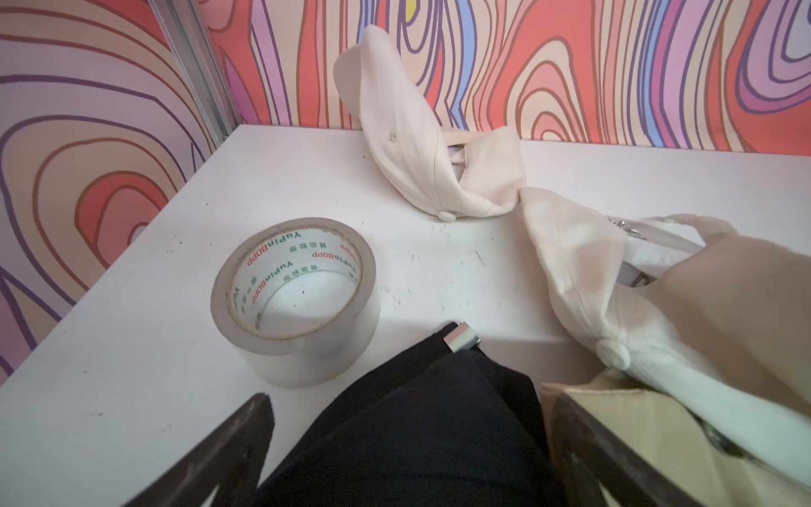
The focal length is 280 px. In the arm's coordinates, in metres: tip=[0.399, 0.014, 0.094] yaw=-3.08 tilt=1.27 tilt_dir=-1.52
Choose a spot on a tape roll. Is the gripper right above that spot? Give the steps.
Tape roll: at (294, 298)
Where the gripper would land: (399, 466)
Gap right in the image ≈ -0.082 m
Gap up in the image ≈ 0.095 m
Image right, in the arm's axes = (cos(yaw), sin(yaw)) = (cos(-3.08), sin(-3.08)) = (-0.998, -0.062)
Image up, in the arm's axes = (-sin(yaw), cos(yaw)) = (0.062, -0.998)
Move = gap right × image right + gap up × image up = -0.082 × (-0.998, -0.062) + 0.095 × (0.062, -0.998) = (0.088, -0.090) m
Goal = tip + move = (0.399, 0.014) + (0.088, -0.090) = (0.487, -0.076) m
Distance to move = √(0.088² + (-0.090)²) = 0.126 m
Lined up (within 0.02 m)? 0.126 ≥ 0.02, so no
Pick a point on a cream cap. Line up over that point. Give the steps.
Cream cap: at (408, 132)
Where the gripper would land: (399, 466)
Gap right in the image ≈ -0.001 m
Gap up in the image ≈ 0.168 m
Image right, in the arm's axes = (cos(yaw), sin(yaw)) = (cos(-3.08), sin(-3.08)) = (-0.998, -0.062)
Image up, in the arm's axes = (-sin(yaw), cos(yaw)) = (0.062, -0.998)
Move = gap right × image right + gap up × image up = -0.001 × (-0.998, -0.062) + 0.168 × (0.062, -0.998) = (0.011, -0.168) m
Goal = tip + move = (0.399, 0.014) + (0.011, -0.168) = (0.410, -0.154) m
Distance to move = √(0.011² + (-0.168)²) = 0.168 m
Lined up already (within 0.02 m)? 0.168 ≥ 0.02, so no
